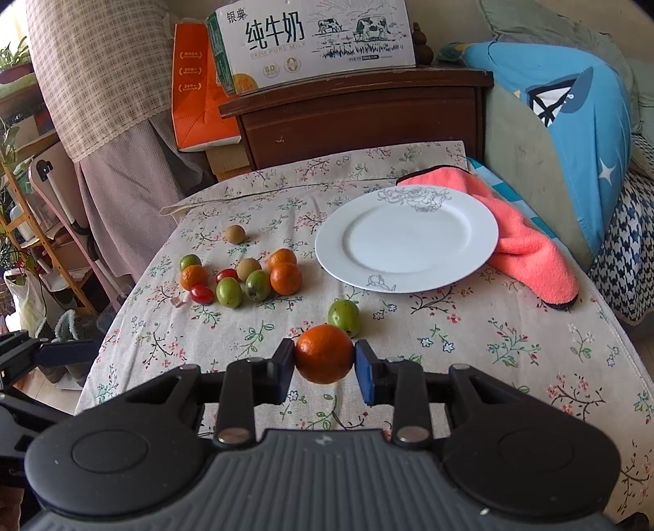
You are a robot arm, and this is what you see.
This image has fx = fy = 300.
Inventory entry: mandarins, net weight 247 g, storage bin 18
Operator: How far is the milk carton box at (310, 41) from where the picture was taken in cm? Round it. Digits only.
Robot: 43
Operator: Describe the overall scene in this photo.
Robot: A black gripper reaches over a table with a floral cloth, holding an orange fruit between its fingers. Small fruits, a plate and a fuzzy coral-coloured fabric item lie on the table. Behind it are a dark wooden cabinet with a box on top, a bed with blue bedding, and cluttered shelves.
Operator: Say whether the spot at pixel (237, 272) is located less than 70 centimetres from the camera that shot this. Reply YES or NO.
Robot: YES
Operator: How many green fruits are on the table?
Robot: Four green fruits
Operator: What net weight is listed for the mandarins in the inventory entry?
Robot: 247 g
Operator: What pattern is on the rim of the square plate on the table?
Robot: The plate is round, not square, and its rim has a grey floral pattern.
Operator: So how much further back is the wooden cabinet at (360, 119) than the green fruit at (343, 315), then in cm? Round it. Digits only.
Robot: 24
Operator: How much is the distance from the pink towel at (527, 249) to the empty white plate at (408, 241) in cm? Round it. Digits only.
Robot: 13
